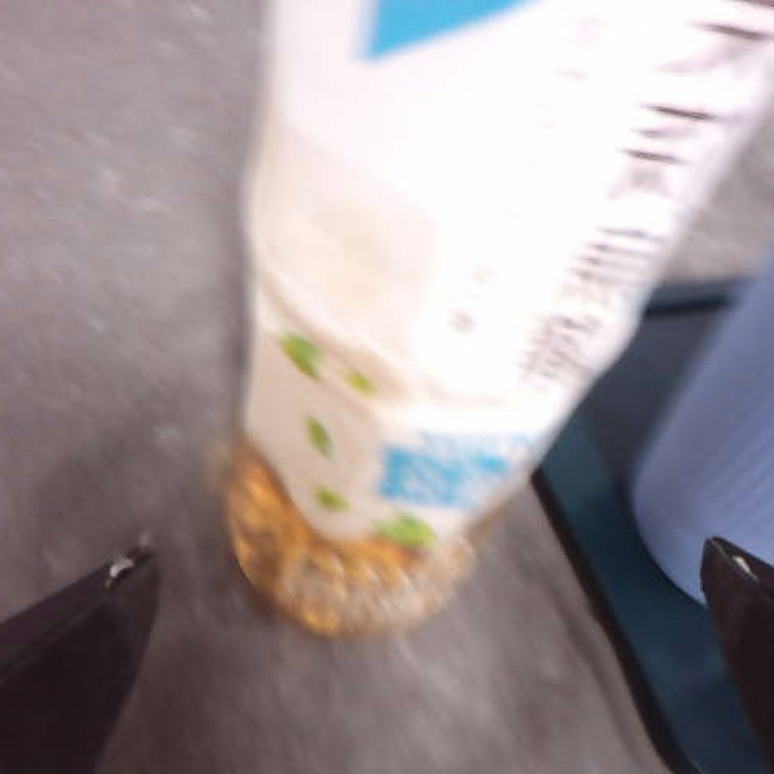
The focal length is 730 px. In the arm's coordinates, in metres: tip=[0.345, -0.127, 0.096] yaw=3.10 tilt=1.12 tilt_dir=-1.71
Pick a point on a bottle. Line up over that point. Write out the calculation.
Bottle: pixel (479, 173)
Spot straight below the gripper: (378, 713)
Gap right in the picture: about -0.009 m (as if seen from straight overhead; perspective puts the point's pixel right of the landing spot)
Gap up in the picture: about 0.010 m
Picture right, in the arm's axes = (cos(yaw), sin(yaw)) = (cos(3.10), sin(3.10)) = (-0.999, 0.042)
Picture up, in the arm's axes = (-sin(yaw), cos(yaw)) = (-0.042, -0.999)
Move = gap right * picture right + gap up * picture up = -0.009 * (-0.999, 0.042) + 0.010 * (-0.042, -0.999) = (0.009, -0.010) m
New position = tip + move = (0.345, -0.127) + (0.009, -0.010) = (0.354, -0.137) m
Distance to move = sqrt(0.009^2 + (-0.010)^2) = 0.013 m
Already lined up (within 0.02 m)? 0.013 < 0.02, so yes
